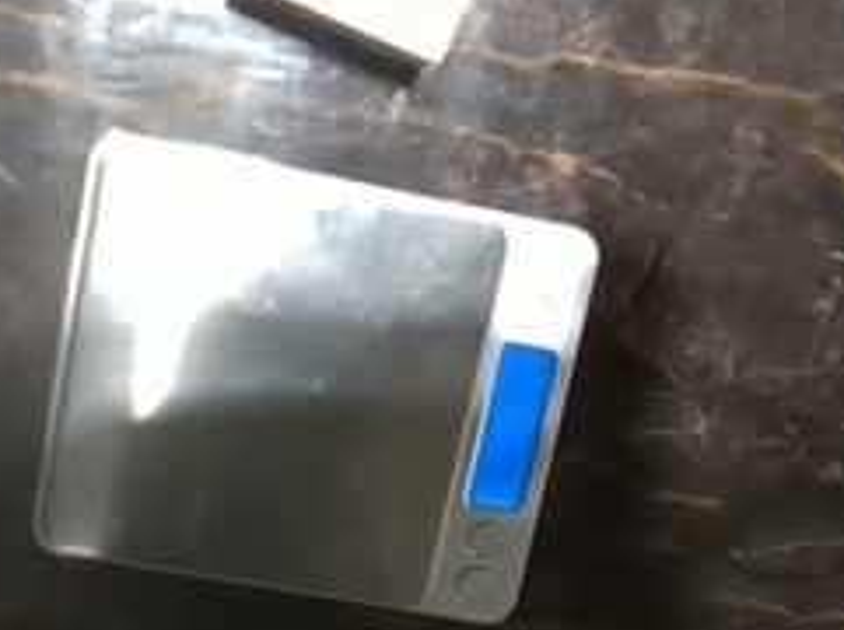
Quick check: width of the scale at (x=320, y=372)?
Approx. 12.8 centimeters.
